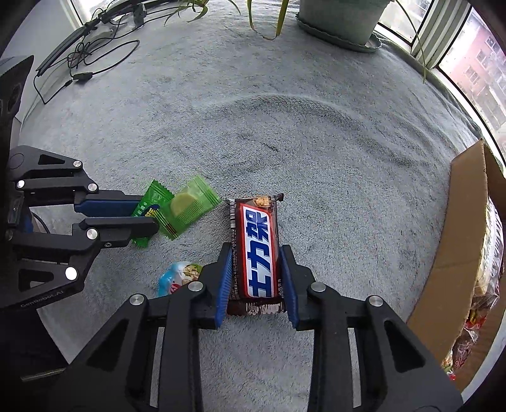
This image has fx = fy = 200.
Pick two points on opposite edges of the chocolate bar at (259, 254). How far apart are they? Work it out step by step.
Real span ~ 2.6 cm
Edges: (232, 254), (278, 254)
Span in pixels = 278 - 232 = 46 px
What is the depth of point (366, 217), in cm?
13.1
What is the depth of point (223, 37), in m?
0.203
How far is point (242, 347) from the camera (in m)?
0.106
